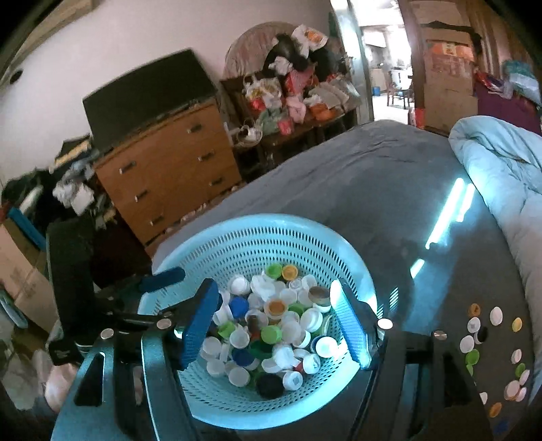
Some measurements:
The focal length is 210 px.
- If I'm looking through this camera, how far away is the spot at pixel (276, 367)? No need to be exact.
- 24 centimeters
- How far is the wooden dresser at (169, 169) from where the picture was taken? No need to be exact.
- 102 centimeters
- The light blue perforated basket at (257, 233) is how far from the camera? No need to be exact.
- 39 centimeters
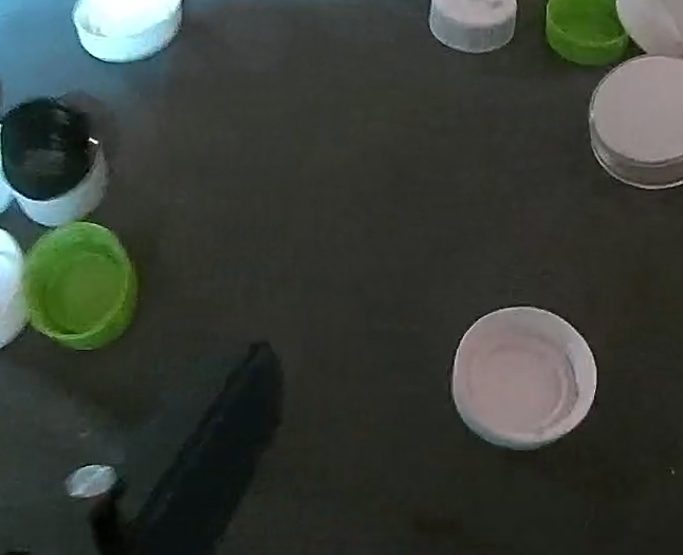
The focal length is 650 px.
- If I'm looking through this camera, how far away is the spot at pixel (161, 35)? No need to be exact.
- 21 centimeters
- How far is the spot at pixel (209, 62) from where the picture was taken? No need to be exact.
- 20 centimeters
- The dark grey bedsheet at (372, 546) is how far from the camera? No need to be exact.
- 12 centimeters
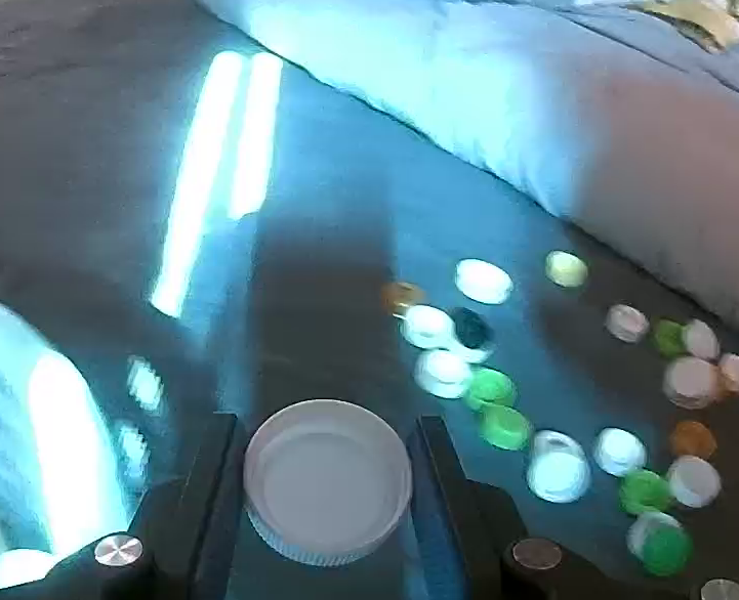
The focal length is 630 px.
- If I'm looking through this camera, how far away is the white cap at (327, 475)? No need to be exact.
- 11 centimeters
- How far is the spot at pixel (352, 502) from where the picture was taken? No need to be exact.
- 11 centimeters
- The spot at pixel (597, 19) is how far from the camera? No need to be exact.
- 91 centimeters
